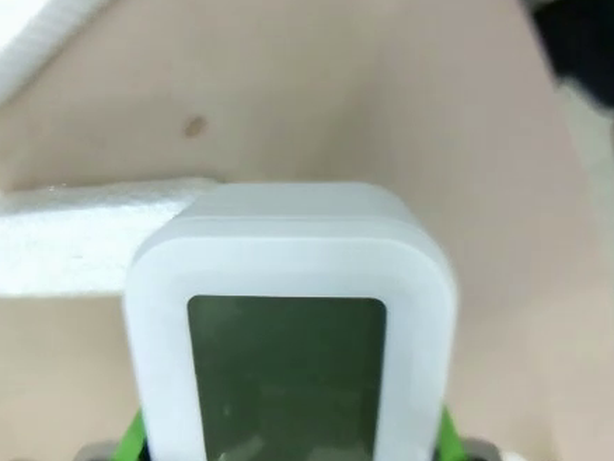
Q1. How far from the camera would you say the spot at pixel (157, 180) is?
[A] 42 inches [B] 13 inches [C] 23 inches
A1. B

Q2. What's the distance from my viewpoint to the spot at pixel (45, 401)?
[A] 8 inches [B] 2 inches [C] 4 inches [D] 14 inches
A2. D

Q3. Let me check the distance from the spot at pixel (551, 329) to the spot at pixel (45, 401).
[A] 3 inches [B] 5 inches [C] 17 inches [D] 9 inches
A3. C

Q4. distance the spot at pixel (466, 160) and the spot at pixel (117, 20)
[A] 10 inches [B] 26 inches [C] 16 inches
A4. A

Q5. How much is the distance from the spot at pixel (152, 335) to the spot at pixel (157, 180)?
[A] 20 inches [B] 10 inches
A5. B

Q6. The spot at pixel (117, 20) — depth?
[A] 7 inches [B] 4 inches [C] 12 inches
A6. C

